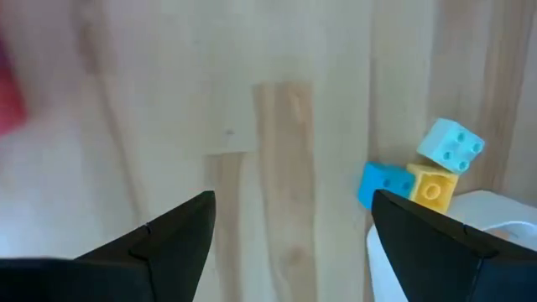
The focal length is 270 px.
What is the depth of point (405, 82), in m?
0.203
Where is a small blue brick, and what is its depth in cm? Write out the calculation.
Location: (384, 176)
Opposite edges: (362, 182), (409, 193)
Apparent span = √((409 − 362)² + (193 − 182)²) = 48 px
Real span ≈ 3.5 cm
Depth = focal length × real span ÷ apparent span = 270 × 3.5 ÷ 48 = 19.7 cm
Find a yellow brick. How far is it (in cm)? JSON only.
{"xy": [435, 184], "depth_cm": 20.5}
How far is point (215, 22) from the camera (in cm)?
18.0
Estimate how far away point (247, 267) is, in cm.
23.7
